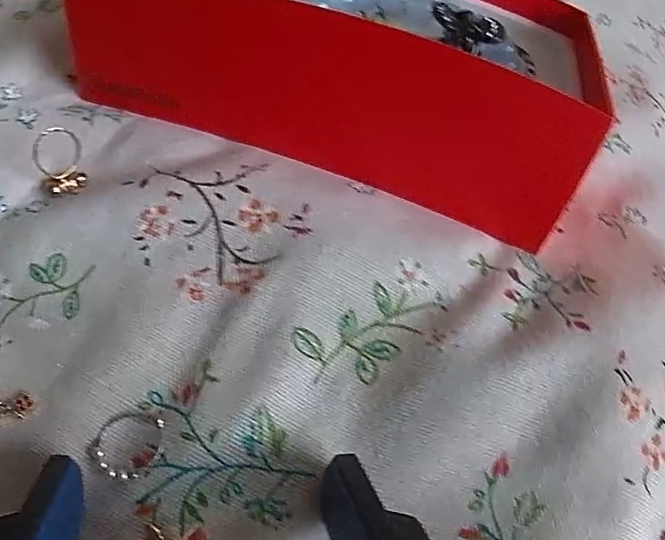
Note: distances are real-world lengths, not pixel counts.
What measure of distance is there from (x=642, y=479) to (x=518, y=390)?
0.148 ft

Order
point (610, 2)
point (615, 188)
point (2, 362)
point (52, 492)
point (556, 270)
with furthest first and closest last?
point (610, 2) > point (615, 188) > point (556, 270) > point (2, 362) > point (52, 492)

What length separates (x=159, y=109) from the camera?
0.183 metres

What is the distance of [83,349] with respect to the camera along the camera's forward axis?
0.127 m

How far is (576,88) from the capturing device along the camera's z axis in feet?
0.556

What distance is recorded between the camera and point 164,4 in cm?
15.0

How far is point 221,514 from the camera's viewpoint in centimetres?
10.8

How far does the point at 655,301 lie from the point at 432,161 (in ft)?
0.286

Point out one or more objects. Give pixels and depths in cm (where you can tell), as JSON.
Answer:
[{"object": "red box", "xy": [338, 115], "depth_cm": 16.3}, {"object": "gold ring", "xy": [59, 164]}, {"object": "pearl ring", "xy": [132, 442]}]

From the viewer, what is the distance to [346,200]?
0.552 feet

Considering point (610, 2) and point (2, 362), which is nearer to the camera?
point (2, 362)

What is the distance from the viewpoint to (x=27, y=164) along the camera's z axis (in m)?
0.161

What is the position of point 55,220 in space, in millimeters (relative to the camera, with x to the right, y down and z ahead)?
(-83, -17, 150)

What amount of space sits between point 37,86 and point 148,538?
0.178 m

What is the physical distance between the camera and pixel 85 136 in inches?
6.86

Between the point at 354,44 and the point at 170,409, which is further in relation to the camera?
the point at 354,44

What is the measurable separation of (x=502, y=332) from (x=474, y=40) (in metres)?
0.095

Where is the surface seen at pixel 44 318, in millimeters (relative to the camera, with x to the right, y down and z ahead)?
(-77, 12, 130)
